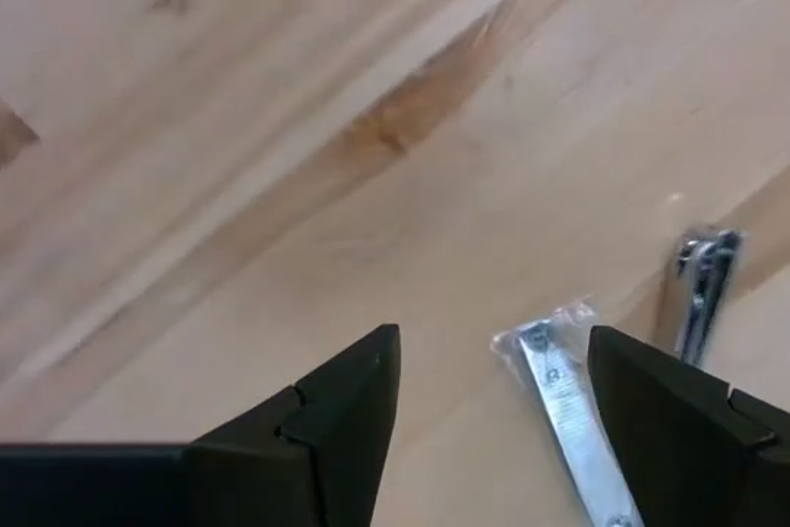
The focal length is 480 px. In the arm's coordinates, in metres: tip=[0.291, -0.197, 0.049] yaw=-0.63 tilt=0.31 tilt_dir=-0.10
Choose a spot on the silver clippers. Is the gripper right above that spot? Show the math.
Silver clippers: at (572, 425)
Where the gripper would land: (449, 306)
Gap right in the image ~ 0.038 m
Gap up in the image ~ -0.040 m
Image right, in the arm's axes = (cos(yaw), sin(yaw)) = (cos(-0.63), sin(-0.63)) = (0.808, -0.589)
Image up, in the arm's axes = (-sin(yaw), cos(yaw)) = (0.589, 0.808)
Move = gap right * image right + gap up * image up = 0.038 * (0.808, -0.589) + (-0.040) * (0.589, 0.808) = (0.007, -0.055) m
Goal = tip + move = (0.291, -0.197) + (0.007, -0.055) = (0.298, -0.252) m
Distance to move = sqrt(0.007**2 + (-0.055)**2) = 0.055 m
Lined up (within 0.02 m)? 0.055 >= 0.02, so no
